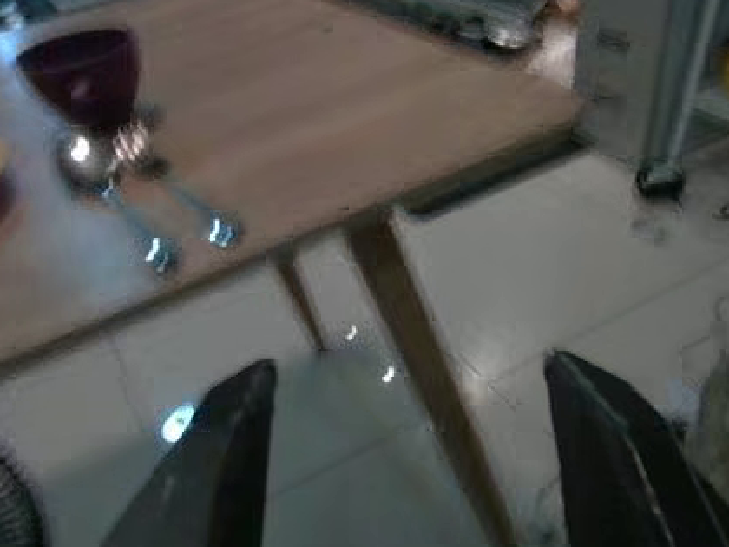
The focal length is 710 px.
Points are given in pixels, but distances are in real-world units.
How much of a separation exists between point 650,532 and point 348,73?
21.08 inches

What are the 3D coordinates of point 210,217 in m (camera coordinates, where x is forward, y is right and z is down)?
(0.419, -0.090, -0.032)

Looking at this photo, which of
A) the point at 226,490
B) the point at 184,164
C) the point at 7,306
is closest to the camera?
the point at 226,490

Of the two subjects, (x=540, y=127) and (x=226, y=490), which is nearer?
(x=226, y=490)

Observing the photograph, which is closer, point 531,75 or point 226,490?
point 226,490

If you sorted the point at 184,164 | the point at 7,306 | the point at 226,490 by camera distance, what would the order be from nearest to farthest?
the point at 226,490 → the point at 7,306 → the point at 184,164

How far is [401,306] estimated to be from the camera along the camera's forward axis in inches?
21.52

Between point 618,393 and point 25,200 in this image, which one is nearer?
point 618,393

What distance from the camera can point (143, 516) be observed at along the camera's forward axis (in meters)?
0.073

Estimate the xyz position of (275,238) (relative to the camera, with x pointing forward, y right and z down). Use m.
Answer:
(0.391, -0.048, -0.019)

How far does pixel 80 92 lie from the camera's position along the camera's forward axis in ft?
1.604

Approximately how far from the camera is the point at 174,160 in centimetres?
48.8

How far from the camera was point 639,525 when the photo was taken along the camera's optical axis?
7.4 cm

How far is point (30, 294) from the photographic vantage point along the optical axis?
0.379m

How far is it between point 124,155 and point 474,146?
0.239 m

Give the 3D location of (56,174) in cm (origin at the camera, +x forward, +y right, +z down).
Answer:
(49.6, -21.4, -6.9)

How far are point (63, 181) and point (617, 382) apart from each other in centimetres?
46.3

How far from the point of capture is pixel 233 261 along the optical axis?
380mm

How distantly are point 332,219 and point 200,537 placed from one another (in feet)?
1.104

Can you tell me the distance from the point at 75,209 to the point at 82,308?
0.112m

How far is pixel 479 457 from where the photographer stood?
697mm

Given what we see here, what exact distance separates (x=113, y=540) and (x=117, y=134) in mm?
485

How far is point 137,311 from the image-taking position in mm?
364
